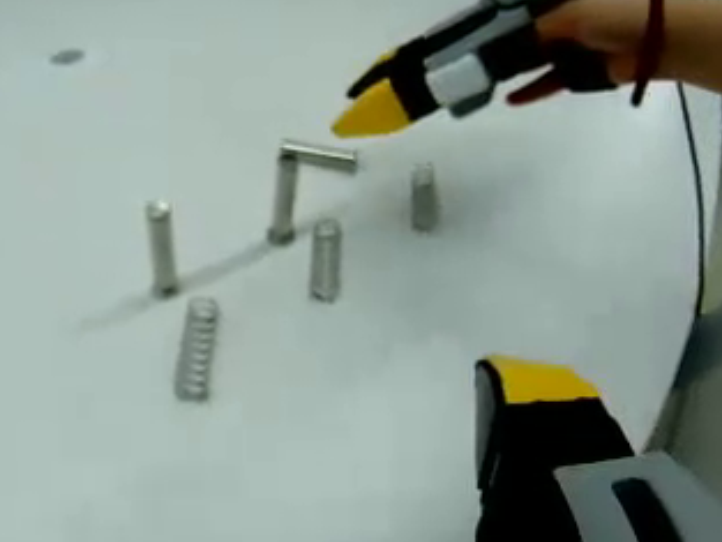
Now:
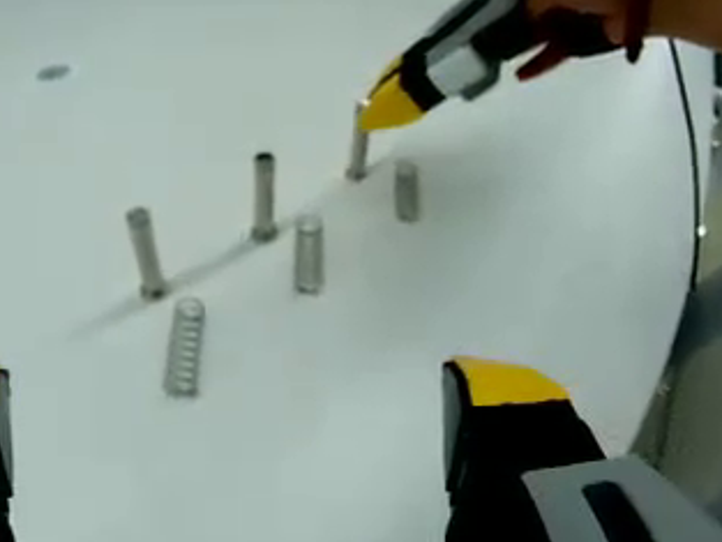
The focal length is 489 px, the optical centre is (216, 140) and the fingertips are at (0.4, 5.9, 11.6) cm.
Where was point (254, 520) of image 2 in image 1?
[263, 531]
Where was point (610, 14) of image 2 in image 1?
[620, 54]
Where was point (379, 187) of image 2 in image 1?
[396, 196]
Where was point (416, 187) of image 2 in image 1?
[433, 198]
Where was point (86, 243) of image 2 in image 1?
[96, 235]
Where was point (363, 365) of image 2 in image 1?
[377, 376]
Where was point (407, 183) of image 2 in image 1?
[424, 193]
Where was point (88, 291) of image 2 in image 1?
[96, 285]
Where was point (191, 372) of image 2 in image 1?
[202, 375]
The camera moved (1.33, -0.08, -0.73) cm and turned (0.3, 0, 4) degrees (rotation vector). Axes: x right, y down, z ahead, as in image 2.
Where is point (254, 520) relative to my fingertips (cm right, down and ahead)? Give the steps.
Match in image 1: (263, 531)
Lens distortion: too large to triangulate
Estimated depth: about 15.3 cm
Right of the camera: about 1.5 cm
Down from the camera: about 15.3 cm
From the fingertips = (right, down, depth) - fingertips = (1.5, 15.3, 15.3) - (0.4, 5.9, 11.6) = (1.1, 9.4, 3.7) cm
Between the fingers? no
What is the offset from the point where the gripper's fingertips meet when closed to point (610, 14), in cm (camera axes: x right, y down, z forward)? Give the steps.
Match in image 1: (620, 54)
Lens distortion: too large to triangulate
Estimated depth: about 19.2 cm
Right of the camera: about 21.0 cm
Down from the camera: about -6.7 cm
From the fingertips = (right, down, depth) - fingertips = (21.0, -6.7, 19.2) - (0.4, 5.9, 11.6) = (20.6, -12.6, 7.6) cm
Between the fingers? no
